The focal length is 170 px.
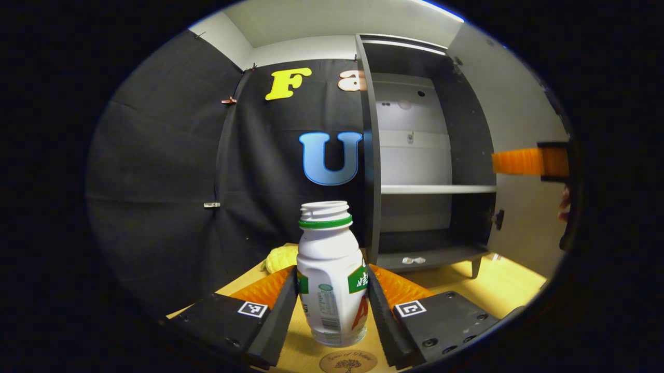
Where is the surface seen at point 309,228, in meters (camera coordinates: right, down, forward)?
(-0.014, 0.030, 0.106)

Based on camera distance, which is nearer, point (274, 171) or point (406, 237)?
point (406, 237)

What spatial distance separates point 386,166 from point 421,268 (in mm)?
433

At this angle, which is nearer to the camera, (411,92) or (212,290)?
(411,92)

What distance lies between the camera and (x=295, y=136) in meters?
0.829

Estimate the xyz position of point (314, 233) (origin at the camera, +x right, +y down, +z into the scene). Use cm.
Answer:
(-1.1, 3.4, 10.7)

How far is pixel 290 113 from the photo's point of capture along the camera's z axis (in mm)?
830

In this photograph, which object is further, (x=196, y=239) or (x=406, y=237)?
(x=196, y=239)

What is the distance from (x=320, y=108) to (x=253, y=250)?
1.028 m

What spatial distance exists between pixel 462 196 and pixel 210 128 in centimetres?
128.8

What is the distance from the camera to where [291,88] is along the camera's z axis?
829mm

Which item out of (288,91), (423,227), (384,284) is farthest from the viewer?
(288,91)

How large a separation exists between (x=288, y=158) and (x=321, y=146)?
18.7 centimetres

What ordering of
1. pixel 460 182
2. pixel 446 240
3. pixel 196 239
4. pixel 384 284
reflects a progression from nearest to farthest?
pixel 384 284, pixel 446 240, pixel 460 182, pixel 196 239

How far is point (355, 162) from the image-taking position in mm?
810

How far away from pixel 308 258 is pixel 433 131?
731 millimetres

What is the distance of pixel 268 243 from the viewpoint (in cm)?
86.1

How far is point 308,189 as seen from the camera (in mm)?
832

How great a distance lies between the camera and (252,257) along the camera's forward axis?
0.872 m

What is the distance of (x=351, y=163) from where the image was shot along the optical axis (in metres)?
0.812

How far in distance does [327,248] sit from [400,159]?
1.960ft

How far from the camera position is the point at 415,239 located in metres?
0.490

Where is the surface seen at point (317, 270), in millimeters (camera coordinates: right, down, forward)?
(-9, 62, 99)
